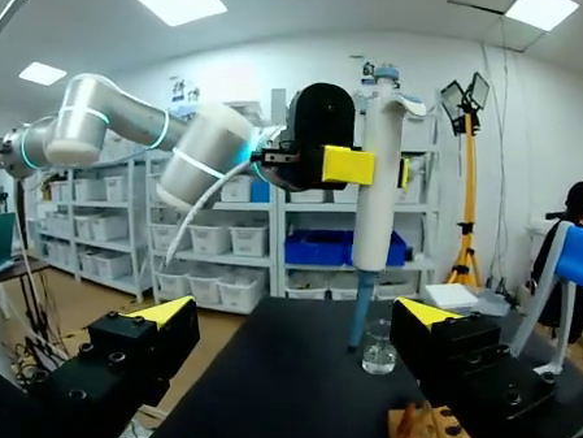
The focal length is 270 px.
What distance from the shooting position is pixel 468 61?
1.947 m

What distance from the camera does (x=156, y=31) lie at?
2.011m

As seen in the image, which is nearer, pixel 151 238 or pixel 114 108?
pixel 114 108

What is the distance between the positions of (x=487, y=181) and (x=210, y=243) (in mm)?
2494

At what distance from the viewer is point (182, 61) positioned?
2551mm

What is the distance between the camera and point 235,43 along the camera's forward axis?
2412 mm

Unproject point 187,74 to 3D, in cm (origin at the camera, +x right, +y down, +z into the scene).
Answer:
(-114.7, -155.8, 254.5)

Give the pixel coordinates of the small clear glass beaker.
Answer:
(379, 350)

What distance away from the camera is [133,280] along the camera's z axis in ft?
8.113

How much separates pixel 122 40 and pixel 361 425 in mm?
3338

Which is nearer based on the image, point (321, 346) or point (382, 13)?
point (321, 346)

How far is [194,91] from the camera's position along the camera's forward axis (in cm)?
254.1

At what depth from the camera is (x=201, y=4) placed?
165.6 centimetres

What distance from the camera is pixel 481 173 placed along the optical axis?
2.055 meters

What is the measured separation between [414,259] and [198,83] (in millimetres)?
2653

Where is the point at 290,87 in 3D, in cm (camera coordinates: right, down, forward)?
(-1.6, -121.4, 234.1)

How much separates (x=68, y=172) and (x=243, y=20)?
9.365ft

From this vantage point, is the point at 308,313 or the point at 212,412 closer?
the point at 212,412
